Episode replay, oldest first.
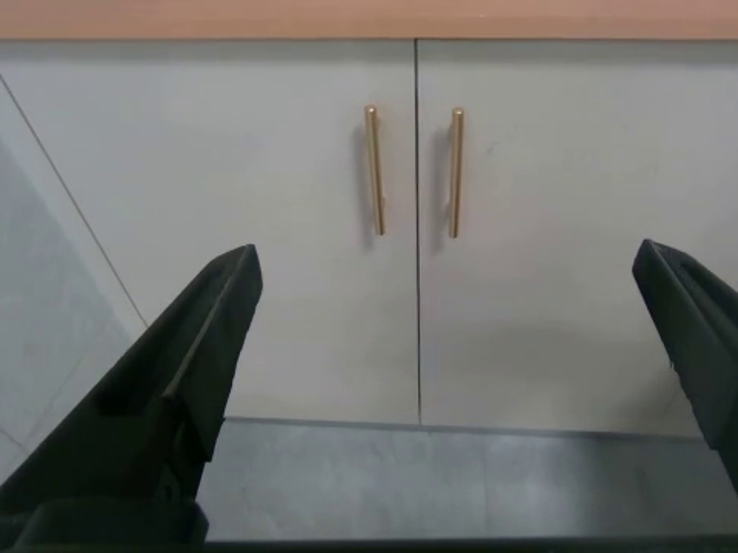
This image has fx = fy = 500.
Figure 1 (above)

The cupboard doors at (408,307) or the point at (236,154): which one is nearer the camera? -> point at (236,154)
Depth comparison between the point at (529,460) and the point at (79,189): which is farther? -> point at (529,460)
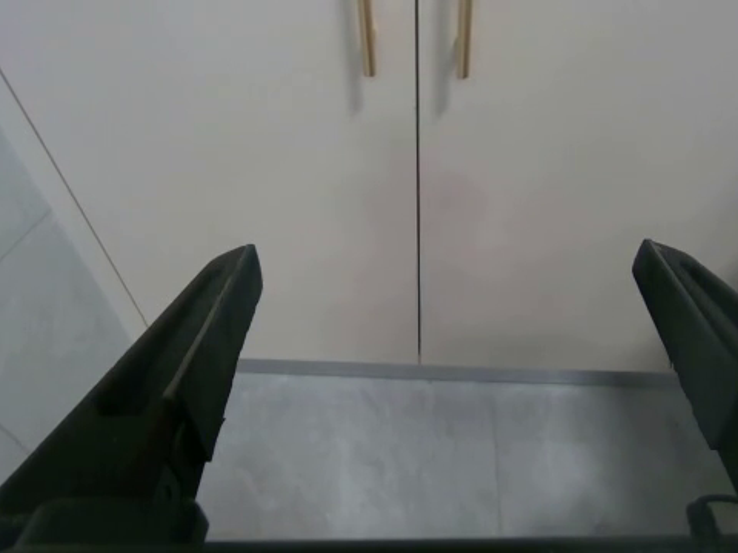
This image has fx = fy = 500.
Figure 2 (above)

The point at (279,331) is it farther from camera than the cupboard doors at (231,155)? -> Yep.
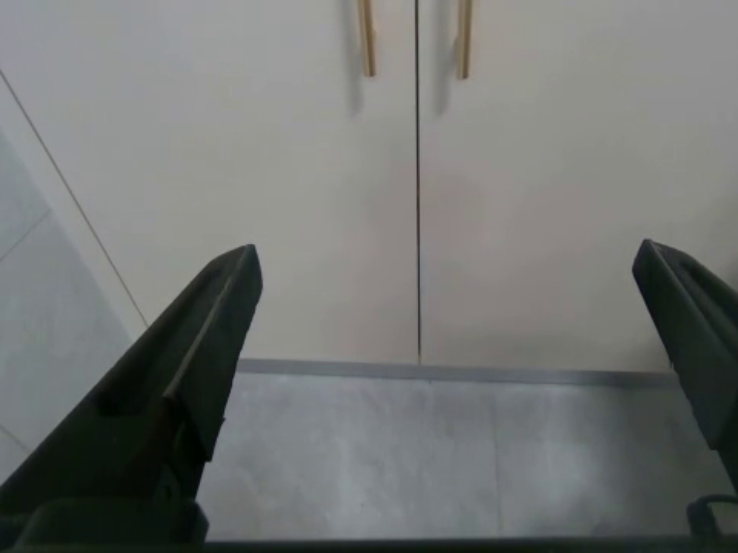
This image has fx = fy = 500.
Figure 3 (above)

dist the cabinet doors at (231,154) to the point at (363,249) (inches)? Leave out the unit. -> 6.8
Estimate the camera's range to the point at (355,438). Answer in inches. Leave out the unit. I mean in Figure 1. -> 37.6
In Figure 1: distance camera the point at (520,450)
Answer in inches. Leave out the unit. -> 35.2
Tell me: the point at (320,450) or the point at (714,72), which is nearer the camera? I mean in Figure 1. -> point at (714,72)
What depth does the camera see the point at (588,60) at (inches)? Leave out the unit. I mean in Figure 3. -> 15.9
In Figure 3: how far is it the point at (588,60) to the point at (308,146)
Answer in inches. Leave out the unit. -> 10.4
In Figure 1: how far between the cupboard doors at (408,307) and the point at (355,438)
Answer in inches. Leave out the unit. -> 16.7
